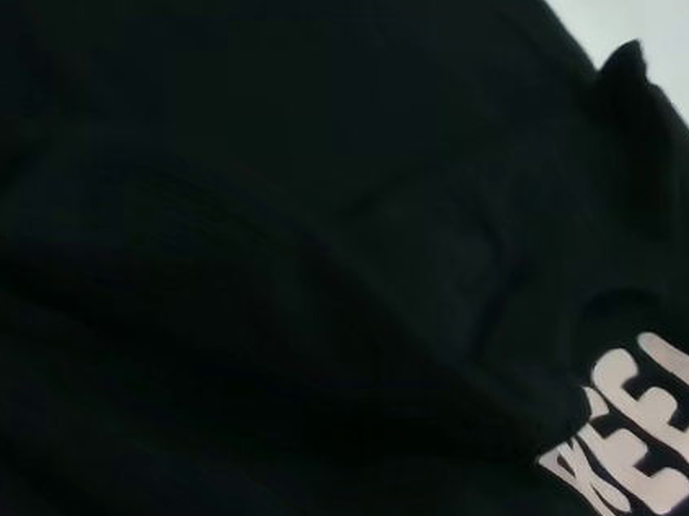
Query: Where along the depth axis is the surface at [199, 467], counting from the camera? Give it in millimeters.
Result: about 238 millimeters
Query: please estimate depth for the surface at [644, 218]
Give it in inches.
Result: about 19.2 inches
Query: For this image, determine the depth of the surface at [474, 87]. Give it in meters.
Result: about 0.474 meters
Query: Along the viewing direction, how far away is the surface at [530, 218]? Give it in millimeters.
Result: about 428 millimeters
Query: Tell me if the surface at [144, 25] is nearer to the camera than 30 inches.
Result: yep
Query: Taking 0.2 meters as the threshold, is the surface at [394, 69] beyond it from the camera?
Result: yep
